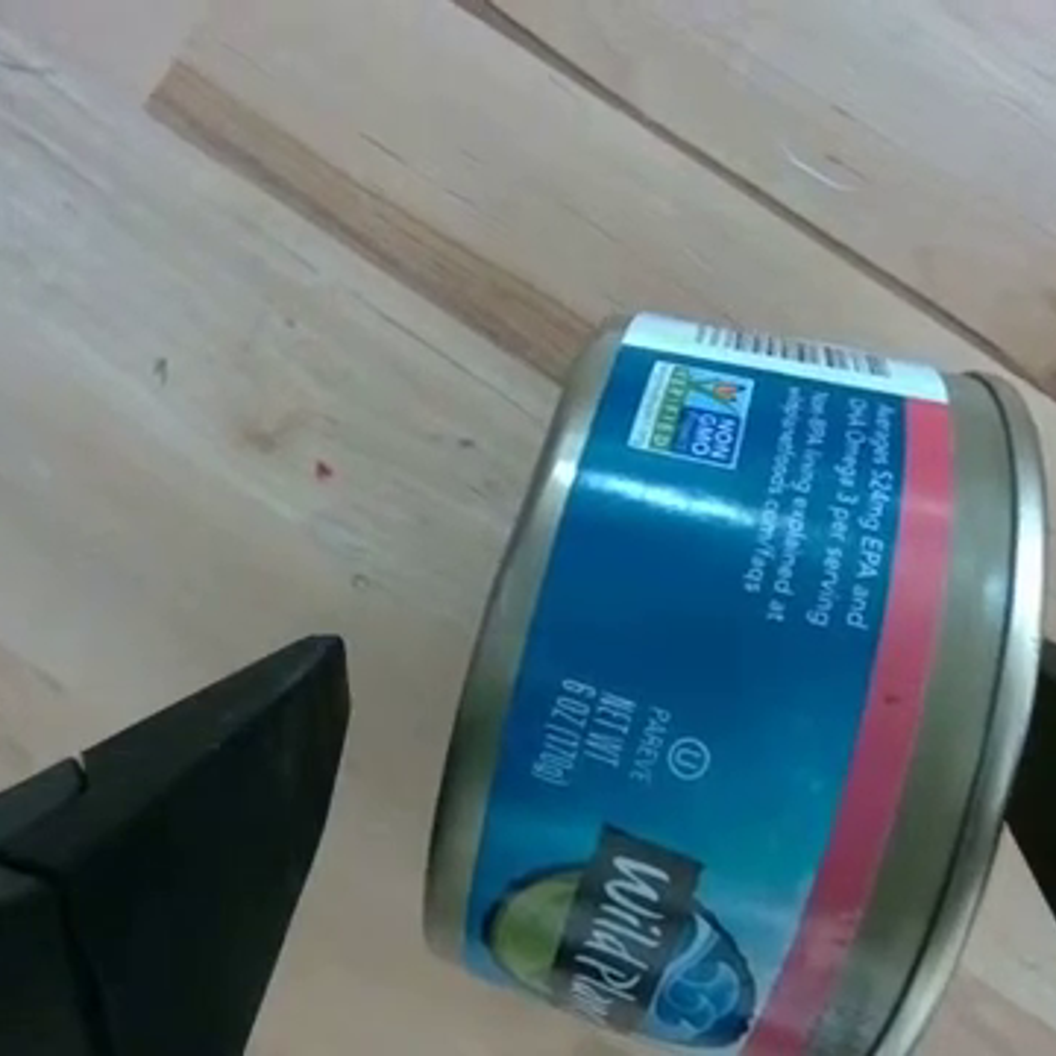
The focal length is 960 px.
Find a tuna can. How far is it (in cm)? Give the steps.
Location: (749, 699)
Edge pixels: (482, 624), (1015, 757)
Span in pixels = √((1015 − 482)² + (757 − 624)²) = 549 px
Actual span ≈ 4.5 cm
Distance = focal length × actual span / span in pixels = 960 × 4.5 / 549 = 7.9 cm
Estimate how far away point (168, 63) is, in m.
0.158
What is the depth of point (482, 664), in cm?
8.2
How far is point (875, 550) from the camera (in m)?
0.081
